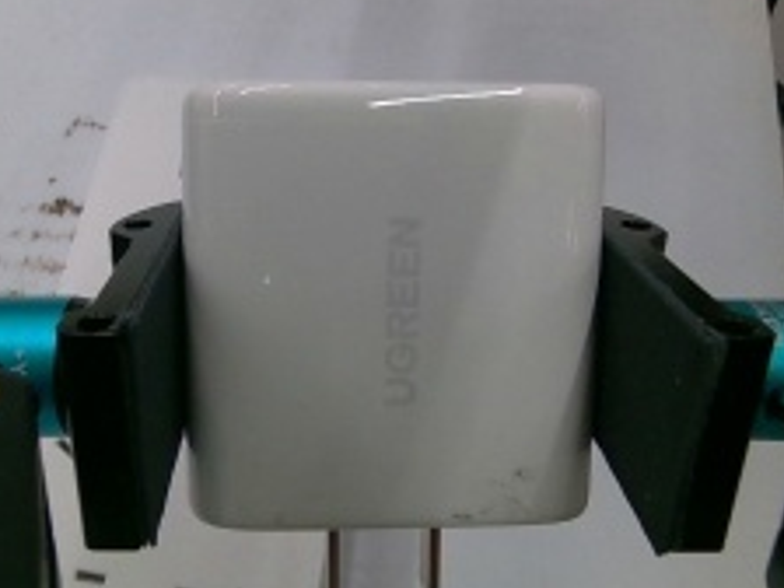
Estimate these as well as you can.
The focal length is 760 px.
measured depth of the white charger located at (390, 204)	0.089 metres
the white charger located at (390, 204) width across	0.048 metres
